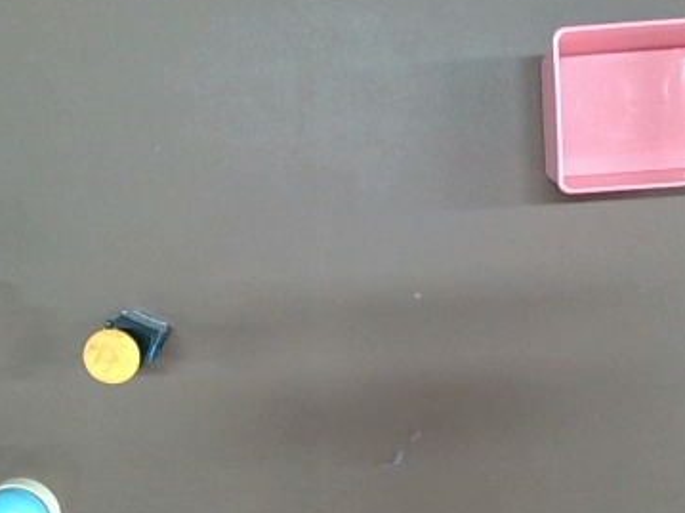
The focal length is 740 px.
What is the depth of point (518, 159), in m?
0.565
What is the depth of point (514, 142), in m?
0.563
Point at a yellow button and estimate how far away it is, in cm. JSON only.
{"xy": [109, 353], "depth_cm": 51.2}
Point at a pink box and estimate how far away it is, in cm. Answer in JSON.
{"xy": [661, 103], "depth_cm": 55.6}
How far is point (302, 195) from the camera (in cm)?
57.1
